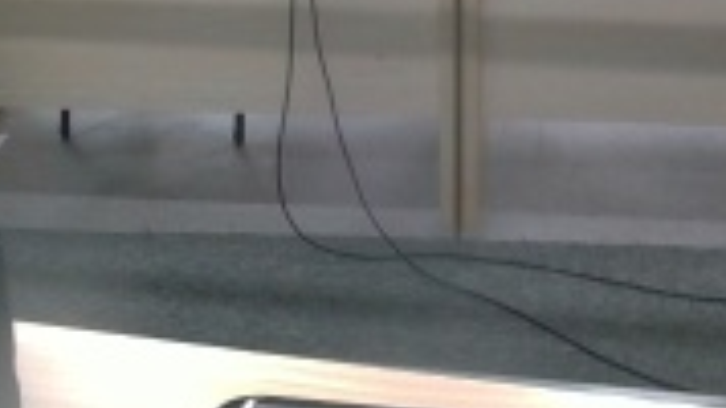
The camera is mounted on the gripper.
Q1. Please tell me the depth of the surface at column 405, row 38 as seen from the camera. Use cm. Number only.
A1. 138.8

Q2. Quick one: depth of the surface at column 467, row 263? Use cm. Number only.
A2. 155.8

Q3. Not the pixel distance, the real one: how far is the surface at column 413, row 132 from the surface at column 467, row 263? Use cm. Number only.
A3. 43.2

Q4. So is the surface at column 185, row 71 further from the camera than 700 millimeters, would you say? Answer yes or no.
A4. Yes

